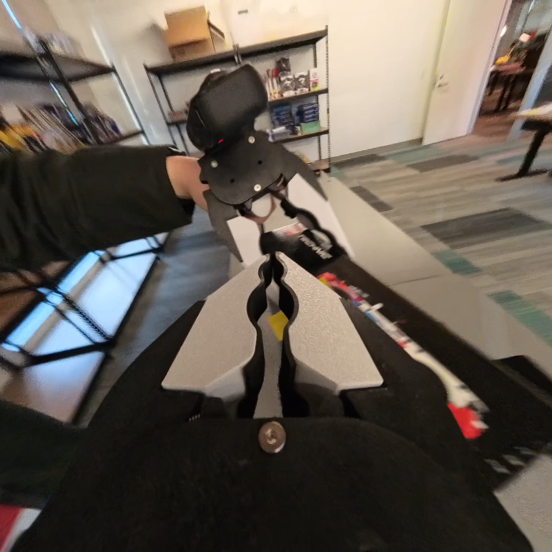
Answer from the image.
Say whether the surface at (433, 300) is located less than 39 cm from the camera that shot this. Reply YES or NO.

NO

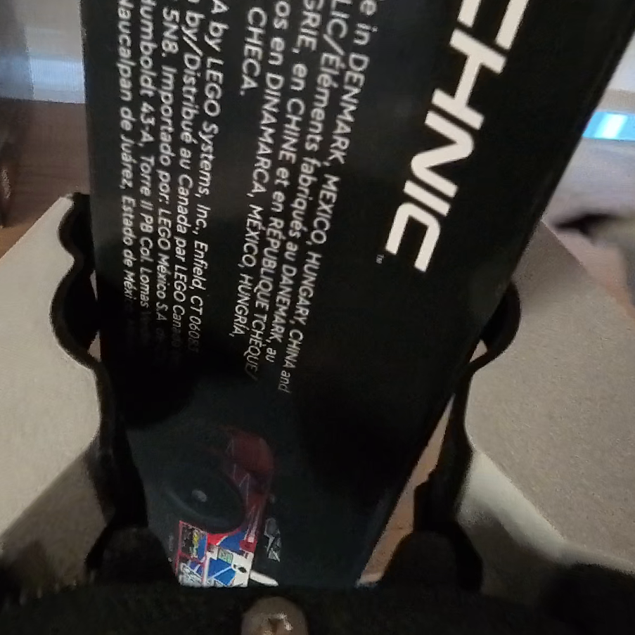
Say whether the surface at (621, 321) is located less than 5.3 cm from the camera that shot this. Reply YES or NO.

NO

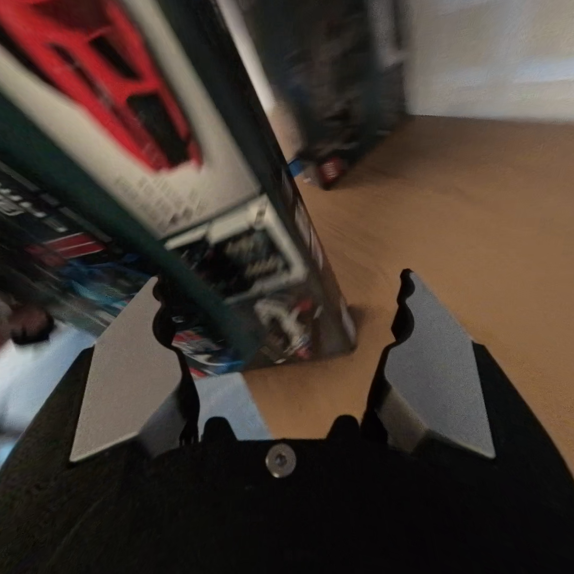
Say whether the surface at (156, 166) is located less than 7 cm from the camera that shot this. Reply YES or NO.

NO

